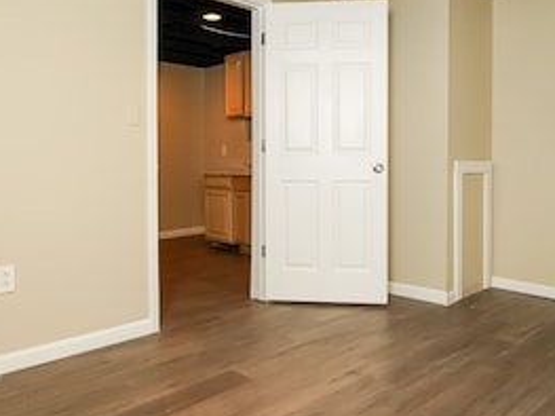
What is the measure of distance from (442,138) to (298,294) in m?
1.46

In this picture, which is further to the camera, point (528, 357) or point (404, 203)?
point (404, 203)

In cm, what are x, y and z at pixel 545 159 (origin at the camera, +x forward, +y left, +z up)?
(338, -194, 37)

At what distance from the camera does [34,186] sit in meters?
2.40

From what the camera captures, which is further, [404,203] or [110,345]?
[404,203]

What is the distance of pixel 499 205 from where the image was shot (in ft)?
11.9

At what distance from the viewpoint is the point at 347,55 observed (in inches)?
126

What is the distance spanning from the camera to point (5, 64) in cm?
224

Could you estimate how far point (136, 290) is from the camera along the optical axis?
279 centimetres

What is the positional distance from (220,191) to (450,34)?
3146 mm

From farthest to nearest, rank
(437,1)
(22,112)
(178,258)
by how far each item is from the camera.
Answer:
1. (178,258)
2. (437,1)
3. (22,112)

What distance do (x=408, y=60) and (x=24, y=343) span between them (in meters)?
2.94

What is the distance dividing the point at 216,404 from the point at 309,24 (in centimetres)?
242

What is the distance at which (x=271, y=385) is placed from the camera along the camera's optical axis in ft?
7.18

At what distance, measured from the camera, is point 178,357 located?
99.0 inches

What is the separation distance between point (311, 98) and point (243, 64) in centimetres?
217

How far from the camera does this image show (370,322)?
9.85 ft

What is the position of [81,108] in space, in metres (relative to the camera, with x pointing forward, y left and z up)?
(2.51, 1.02, 0.53)

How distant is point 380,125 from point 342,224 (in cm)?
72

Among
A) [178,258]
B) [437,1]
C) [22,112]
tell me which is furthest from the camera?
[178,258]

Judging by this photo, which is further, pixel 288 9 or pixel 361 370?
pixel 288 9

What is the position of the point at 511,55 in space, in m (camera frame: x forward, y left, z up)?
(3.48, -1.78, 1.16)

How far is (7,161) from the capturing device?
7.55 ft
